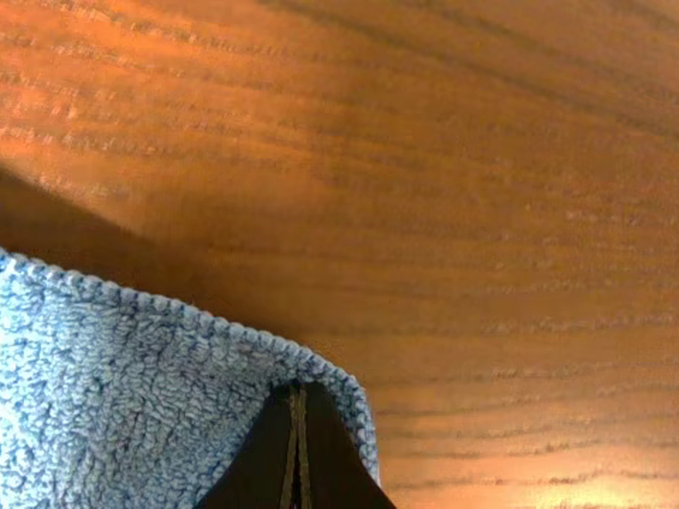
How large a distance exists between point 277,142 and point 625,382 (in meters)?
0.11

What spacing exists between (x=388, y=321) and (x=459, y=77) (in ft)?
0.19

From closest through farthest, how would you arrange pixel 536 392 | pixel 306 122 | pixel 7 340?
pixel 7 340 < pixel 306 122 < pixel 536 392

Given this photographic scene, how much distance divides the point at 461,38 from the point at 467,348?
0.236ft

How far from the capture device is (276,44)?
93 mm

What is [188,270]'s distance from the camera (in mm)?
90

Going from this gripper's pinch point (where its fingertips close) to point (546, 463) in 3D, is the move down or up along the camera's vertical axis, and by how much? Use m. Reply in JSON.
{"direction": "down", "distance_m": 0.019}

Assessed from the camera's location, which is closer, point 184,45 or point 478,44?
point 184,45

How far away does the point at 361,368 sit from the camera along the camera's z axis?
0.10 meters

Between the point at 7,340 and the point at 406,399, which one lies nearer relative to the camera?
the point at 7,340

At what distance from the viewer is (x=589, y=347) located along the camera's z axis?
125 millimetres

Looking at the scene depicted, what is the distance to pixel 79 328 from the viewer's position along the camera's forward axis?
7.9 centimetres

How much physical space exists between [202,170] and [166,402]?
0.152 feet

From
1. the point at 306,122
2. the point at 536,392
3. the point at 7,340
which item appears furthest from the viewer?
the point at 536,392

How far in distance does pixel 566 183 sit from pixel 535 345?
0.135ft

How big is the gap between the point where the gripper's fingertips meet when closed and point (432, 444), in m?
0.04

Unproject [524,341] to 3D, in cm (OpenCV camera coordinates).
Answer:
(4.5, 2.1, 11.8)

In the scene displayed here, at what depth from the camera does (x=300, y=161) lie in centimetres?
9.6

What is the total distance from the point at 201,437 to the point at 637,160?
0.417ft

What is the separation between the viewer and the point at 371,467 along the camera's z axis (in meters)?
0.10

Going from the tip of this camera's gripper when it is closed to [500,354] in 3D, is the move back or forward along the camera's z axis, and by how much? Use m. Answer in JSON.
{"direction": "forward", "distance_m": 0.021}

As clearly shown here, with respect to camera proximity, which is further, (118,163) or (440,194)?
(440,194)

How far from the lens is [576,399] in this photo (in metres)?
0.12

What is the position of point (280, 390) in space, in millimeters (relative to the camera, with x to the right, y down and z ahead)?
(-11, 26, 88)

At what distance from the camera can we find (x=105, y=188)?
0.08 meters

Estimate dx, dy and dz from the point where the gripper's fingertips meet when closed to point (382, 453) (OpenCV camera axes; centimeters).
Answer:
(1.9, 1.1, 1.2)

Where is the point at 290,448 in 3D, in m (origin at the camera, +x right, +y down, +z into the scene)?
(-0.008, 0.030, 0.070)
